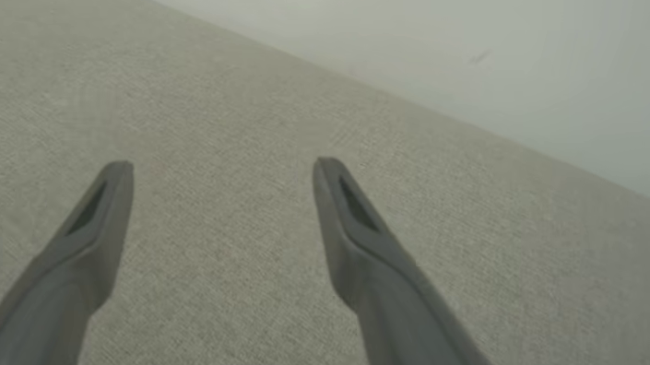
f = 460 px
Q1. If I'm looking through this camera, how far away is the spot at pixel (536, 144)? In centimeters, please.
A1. 52.1cm.

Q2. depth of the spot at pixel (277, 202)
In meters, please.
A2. 0.251m.

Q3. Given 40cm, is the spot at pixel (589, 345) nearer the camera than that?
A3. Yes.

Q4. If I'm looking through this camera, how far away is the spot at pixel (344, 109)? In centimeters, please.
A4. 34.6cm.

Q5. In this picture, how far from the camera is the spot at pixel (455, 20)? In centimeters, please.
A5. 48.7cm.

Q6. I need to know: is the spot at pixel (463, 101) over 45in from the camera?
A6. No.

